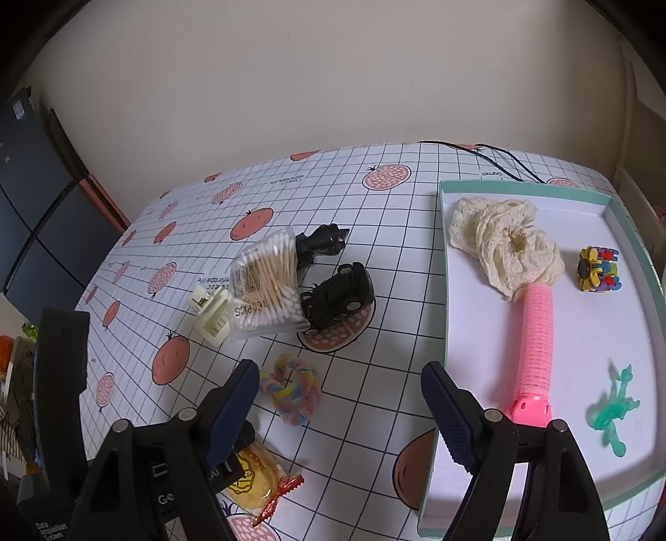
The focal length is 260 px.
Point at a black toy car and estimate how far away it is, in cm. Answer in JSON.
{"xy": [348, 291], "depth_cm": 18.3}
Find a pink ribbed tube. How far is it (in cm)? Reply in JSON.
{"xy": [530, 408], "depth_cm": 10.3}
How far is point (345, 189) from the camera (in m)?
0.330
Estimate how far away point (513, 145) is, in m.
0.331
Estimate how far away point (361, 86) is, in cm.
35.8
